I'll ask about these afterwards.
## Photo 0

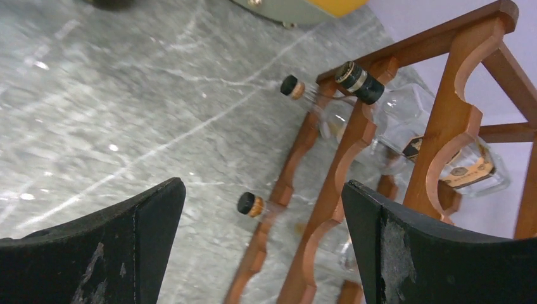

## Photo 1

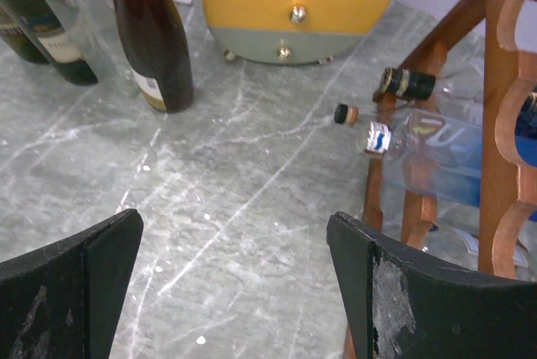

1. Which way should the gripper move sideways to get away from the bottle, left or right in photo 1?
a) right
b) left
a
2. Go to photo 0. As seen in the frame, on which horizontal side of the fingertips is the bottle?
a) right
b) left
a
